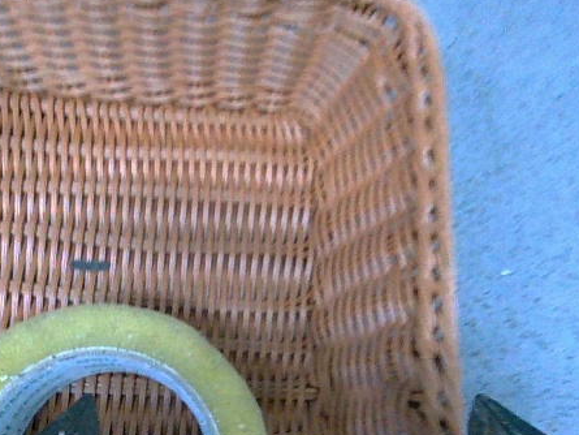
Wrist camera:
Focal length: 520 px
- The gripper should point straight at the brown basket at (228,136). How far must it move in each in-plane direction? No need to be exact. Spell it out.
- left by ten millimetres and up by ten millimetres
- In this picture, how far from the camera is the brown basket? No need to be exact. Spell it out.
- two hundred forty-nine millimetres
